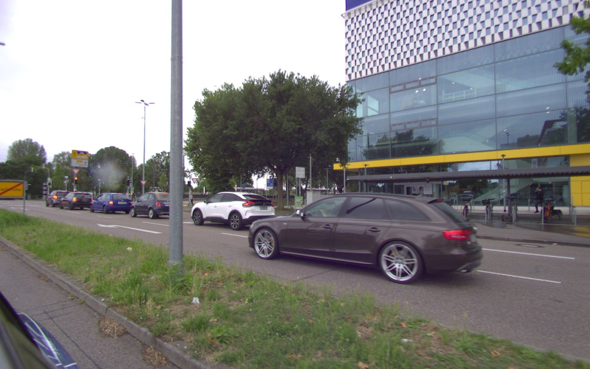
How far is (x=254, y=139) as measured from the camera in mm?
21540

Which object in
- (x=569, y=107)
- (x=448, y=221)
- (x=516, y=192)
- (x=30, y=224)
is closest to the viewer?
(x=448, y=221)

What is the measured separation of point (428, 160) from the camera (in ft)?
108

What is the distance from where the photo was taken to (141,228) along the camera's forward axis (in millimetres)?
12186

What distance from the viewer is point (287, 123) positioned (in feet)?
69.2

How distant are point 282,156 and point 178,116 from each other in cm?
1861

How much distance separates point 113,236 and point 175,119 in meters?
6.81

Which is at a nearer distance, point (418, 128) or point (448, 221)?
point (448, 221)

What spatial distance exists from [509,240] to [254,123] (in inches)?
721

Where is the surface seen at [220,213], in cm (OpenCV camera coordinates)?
(-303, 115, 1263)

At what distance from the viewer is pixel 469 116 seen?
30.9 m

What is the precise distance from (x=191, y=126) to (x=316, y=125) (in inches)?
1127

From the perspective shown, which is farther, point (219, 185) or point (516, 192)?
point (219, 185)

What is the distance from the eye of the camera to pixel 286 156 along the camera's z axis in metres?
23.6

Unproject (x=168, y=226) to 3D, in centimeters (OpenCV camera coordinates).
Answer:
(-555, 177, 1354)

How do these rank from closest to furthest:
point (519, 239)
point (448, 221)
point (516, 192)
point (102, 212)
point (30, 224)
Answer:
1. point (519, 239)
2. point (448, 221)
3. point (30, 224)
4. point (102, 212)
5. point (516, 192)

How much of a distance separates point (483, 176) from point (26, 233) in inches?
834

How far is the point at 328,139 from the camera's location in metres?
22.6

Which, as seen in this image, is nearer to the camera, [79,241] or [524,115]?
[79,241]

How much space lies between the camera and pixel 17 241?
768 cm

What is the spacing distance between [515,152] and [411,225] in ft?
98.7

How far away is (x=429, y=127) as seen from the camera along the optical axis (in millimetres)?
33234

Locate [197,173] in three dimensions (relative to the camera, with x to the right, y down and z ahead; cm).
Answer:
(-1377, -155, 4373)
